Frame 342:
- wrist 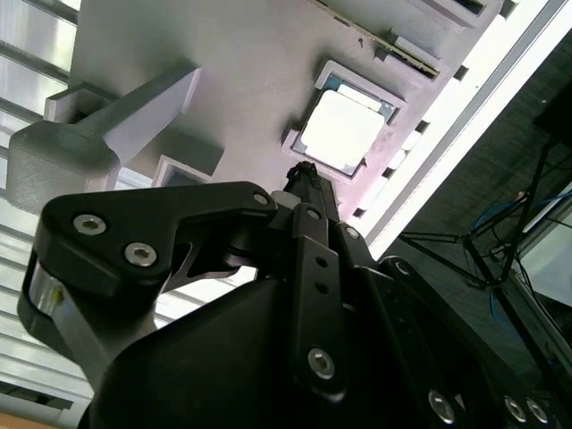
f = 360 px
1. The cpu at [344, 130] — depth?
about 9 inches
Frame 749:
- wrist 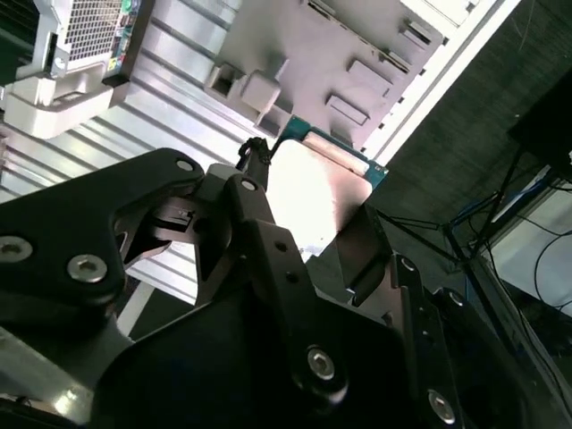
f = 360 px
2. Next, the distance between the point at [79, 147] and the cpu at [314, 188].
about 19 inches
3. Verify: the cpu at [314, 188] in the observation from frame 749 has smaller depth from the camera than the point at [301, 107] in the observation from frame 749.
yep
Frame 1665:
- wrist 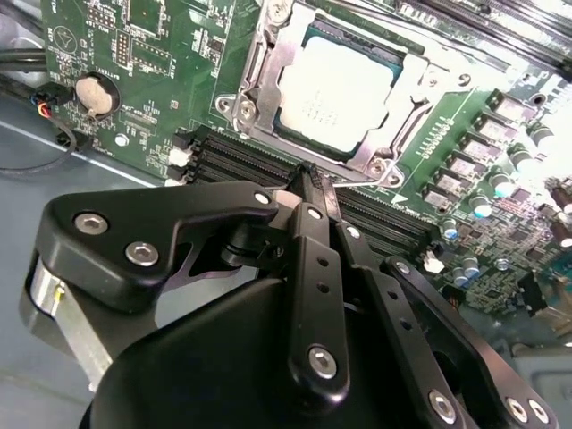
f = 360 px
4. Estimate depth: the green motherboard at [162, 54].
about 7 inches
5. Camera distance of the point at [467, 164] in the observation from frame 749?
about 53 inches
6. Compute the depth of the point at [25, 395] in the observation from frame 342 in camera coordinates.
about 31 inches
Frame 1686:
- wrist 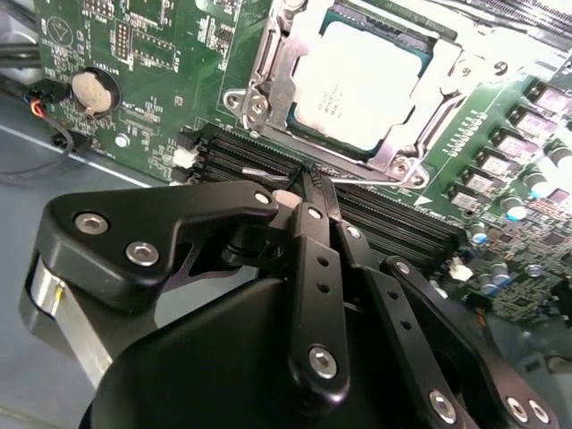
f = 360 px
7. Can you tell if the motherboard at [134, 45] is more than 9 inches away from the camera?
nope
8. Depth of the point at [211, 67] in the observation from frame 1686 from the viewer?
about 6 inches
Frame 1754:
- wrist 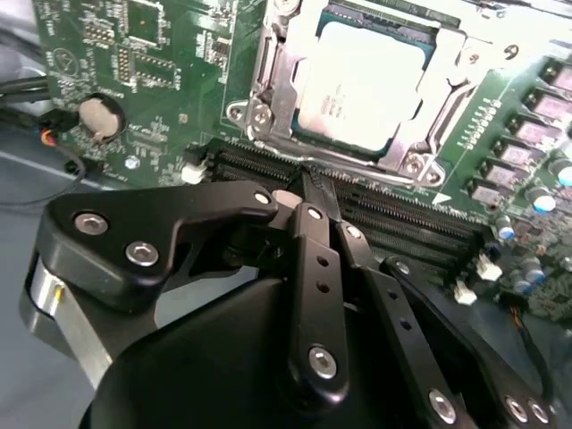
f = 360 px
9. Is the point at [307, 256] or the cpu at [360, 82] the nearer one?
the point at [307, 256]
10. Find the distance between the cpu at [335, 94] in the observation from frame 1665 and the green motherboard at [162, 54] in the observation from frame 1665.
about 3 inches
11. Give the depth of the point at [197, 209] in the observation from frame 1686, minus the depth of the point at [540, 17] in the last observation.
-1 inch
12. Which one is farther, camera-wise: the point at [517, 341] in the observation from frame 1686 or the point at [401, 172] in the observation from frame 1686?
the point at [517, 341] in the observation from frame 1686
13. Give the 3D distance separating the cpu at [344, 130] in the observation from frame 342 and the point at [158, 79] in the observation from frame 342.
about 4 inches
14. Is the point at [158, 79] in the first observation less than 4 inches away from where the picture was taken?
nope
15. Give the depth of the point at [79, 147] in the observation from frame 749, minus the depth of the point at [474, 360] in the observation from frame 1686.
17 inches
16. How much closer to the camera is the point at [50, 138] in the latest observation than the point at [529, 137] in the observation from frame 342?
36 inches
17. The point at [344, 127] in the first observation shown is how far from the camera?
about 9 inches
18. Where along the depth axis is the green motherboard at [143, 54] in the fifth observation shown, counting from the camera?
about 6 inches
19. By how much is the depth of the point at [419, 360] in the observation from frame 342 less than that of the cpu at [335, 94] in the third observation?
3 inches
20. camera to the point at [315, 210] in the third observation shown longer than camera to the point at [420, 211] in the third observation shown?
nope
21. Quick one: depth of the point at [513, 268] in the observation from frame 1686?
about 8 inches
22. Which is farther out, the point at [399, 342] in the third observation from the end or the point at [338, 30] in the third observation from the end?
the point at [338, 30] in the third observation from the end
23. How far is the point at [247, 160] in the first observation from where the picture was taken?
about 10 inches
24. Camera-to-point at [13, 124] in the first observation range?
about 10 inches
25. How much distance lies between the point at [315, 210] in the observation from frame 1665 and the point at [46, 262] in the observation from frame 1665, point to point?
about 3 inches
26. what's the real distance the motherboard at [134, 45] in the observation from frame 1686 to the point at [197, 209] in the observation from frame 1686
about 4 inches
